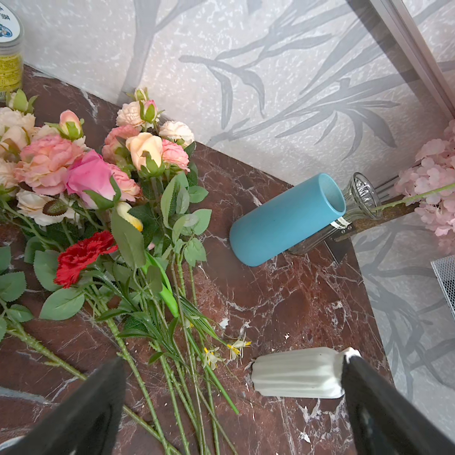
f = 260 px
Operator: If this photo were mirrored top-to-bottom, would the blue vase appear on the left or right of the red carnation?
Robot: Right
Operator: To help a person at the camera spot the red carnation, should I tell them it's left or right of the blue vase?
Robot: Left
